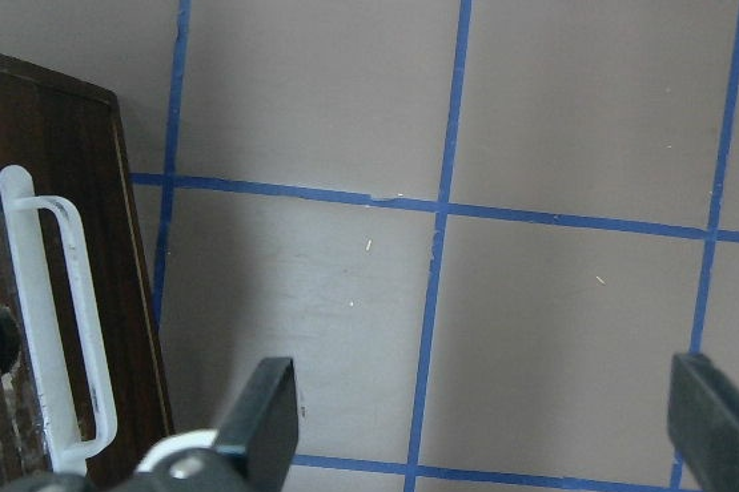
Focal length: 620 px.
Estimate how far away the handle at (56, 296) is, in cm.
38.0
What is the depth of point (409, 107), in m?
0.534
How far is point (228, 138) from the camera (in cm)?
53.1
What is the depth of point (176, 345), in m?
0.539
